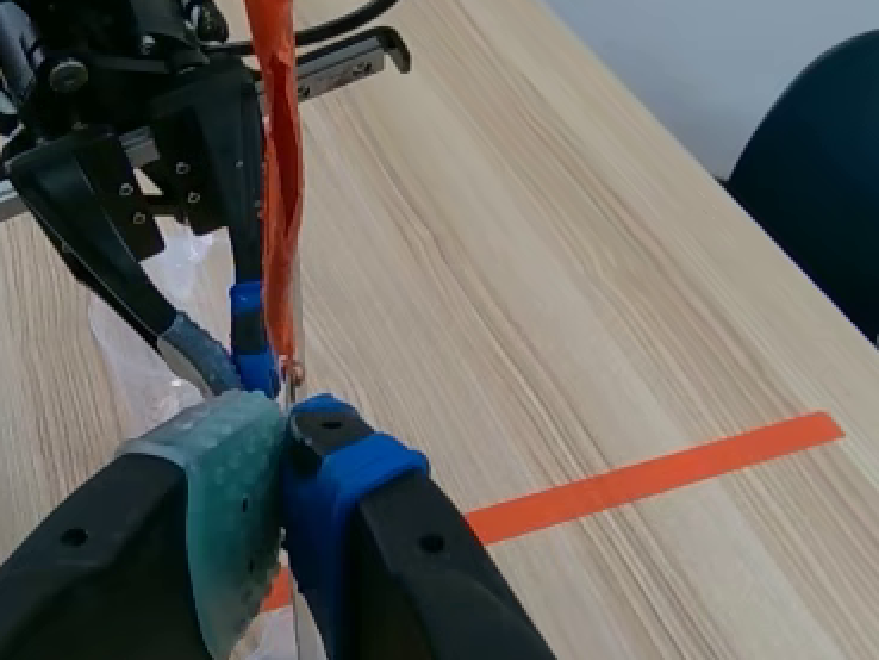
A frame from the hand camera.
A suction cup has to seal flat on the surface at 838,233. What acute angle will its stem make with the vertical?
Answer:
87°.
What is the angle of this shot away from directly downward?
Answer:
45°.
